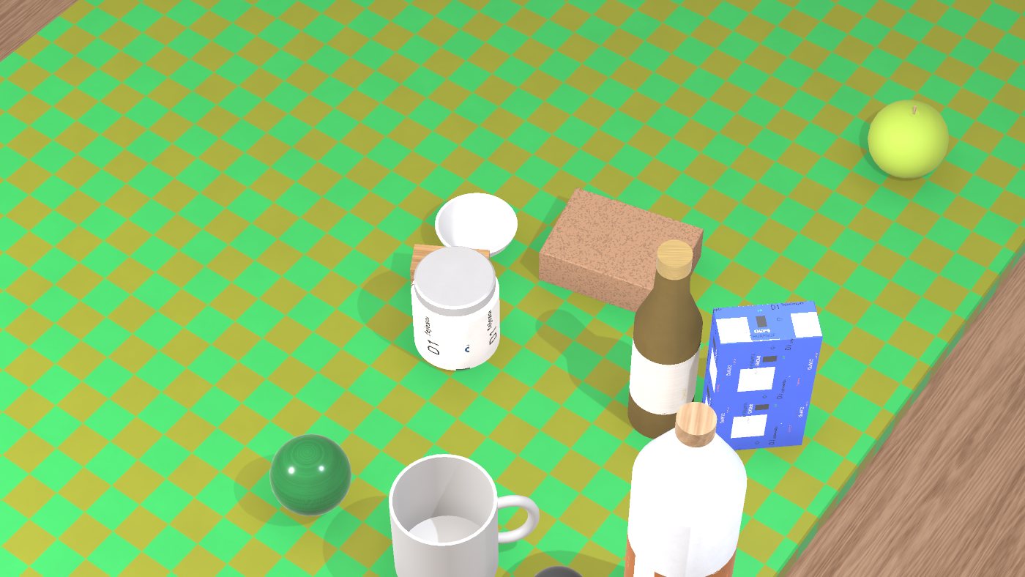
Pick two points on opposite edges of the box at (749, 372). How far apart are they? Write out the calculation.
Physical span ~ 9.5 cm
Opposite edges: (706, 367), (813, 380)
Span in the image = sqrt((813 - 706)**2 + (380 - 367)**2) = 108 px
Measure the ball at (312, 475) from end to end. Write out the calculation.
Physical span ~ 7.1 cm
Opposite edges: (269, 475), (351, 475)
Span in the image = 351 - 269 = 82 px
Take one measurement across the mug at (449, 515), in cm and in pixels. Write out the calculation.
Physical span ~ 12.8 cm
Opposite edges: (390, 515), (539, 515)
Span in the image = 539 - 390 = 149 px
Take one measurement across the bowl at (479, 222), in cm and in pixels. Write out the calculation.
Physical span ~ 7.9 cm
Opposite edges: (438, 213), (515, 231)
Span in the image = sqrt((515 - 438)**2 + (231 - 213)**2) = 79 px
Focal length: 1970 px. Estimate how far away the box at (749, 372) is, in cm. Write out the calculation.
Distance = focal length * physical span / span in the image = 1970 * 9.5 / 108 = 173.3 cm
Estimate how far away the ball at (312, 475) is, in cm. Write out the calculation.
Distance = focal length * physical span / span in the image = 1970 * 7.1 / 82 = 170.6 cm
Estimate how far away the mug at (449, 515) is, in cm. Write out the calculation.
Distance = focal length * physical span / span in the image = 1970 * 12.8 / 149 = 169.2 cm
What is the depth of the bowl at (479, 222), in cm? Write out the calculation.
Distance = focal length * physical span / span in the image = 1970 * 7.9 / 79 = 197.0 cm
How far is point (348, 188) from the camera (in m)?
2.006
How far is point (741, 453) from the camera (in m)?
1.800
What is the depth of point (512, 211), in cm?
194.9
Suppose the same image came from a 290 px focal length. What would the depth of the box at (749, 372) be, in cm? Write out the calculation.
Distance = focal length * physical span / span in the image = 290 * 9.5 / 108 = 25.5 cm
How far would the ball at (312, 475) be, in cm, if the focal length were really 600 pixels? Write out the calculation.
Distance = focal length * physical span / span in the image = 600 * 7.1 / 82 = 52.0 cm
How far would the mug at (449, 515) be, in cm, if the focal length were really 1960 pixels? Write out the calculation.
Distance = focal length * physical span / span in the image = 1960 * 12.8 / 149 = 168.4 cm
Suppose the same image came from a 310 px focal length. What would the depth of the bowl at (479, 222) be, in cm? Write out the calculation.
Distance = focal length * physical span / span in the image = 310 * 7.9 / 79 = 31.0 cm
